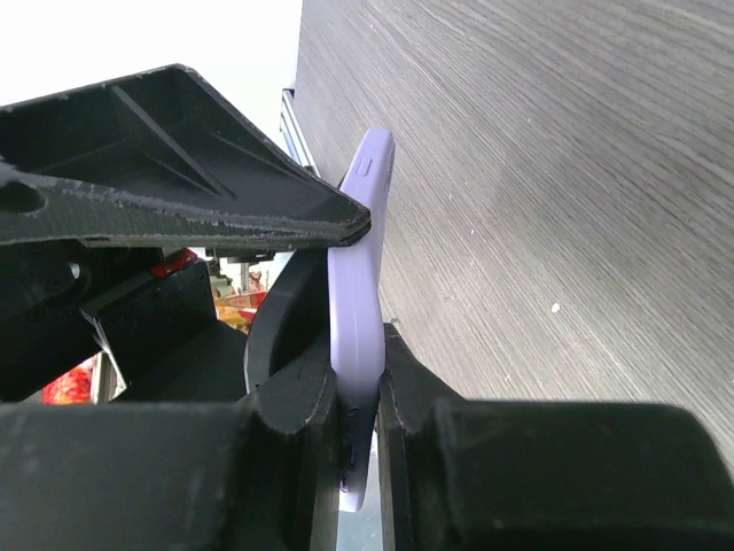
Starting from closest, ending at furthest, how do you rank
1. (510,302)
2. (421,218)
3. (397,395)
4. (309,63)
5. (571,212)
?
(397,395), (571,212), (510,302), (421,218), (309,63)

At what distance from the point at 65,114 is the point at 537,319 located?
216 mm

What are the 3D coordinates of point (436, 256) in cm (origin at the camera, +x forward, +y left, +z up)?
(33.1, -5.0, 1.4)

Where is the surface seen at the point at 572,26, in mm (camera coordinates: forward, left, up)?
(197, -91, 110)

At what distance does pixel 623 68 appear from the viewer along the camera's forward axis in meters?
0.177

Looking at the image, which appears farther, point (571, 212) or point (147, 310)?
point (571, 212)

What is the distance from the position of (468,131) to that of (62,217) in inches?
9.10

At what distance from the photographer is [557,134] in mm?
211

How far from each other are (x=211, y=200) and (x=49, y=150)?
1.82 inches

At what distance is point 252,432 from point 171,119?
0.134 m

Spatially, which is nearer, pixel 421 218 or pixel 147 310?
pixel 147 310

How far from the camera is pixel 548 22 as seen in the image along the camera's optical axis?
0.690 feet

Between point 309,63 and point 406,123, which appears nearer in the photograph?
point 406,123

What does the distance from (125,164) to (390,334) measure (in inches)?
3.54

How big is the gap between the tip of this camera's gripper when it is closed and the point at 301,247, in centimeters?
4.1

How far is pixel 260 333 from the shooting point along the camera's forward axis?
10.6cm

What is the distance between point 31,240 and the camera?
0.108 metres

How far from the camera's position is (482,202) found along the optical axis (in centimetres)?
27.2

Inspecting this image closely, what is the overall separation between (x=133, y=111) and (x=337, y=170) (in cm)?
41.3

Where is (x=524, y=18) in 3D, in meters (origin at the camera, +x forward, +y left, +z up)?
(0.224, -0.079, 0.129)

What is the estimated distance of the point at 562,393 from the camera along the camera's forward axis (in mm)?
223

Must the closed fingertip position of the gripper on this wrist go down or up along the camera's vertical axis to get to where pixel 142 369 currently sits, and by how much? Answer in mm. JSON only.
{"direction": "down", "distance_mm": 22}

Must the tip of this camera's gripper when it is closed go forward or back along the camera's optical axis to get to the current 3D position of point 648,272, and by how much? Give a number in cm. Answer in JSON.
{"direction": "forward", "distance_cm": 2.5}

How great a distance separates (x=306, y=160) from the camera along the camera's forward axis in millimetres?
663

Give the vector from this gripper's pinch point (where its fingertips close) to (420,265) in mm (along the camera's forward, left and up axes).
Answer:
(206, -44, 25)

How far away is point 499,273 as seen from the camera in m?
0.262

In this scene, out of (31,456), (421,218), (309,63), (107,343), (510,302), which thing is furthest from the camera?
(309,63)
